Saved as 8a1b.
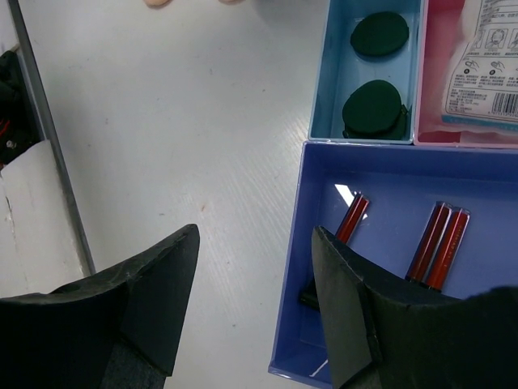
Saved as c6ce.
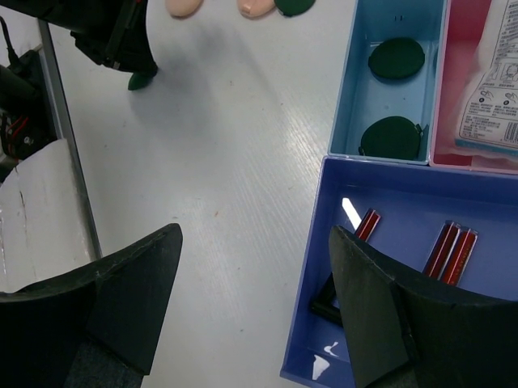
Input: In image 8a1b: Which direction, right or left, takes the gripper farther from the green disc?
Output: left
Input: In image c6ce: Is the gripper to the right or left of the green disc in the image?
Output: left
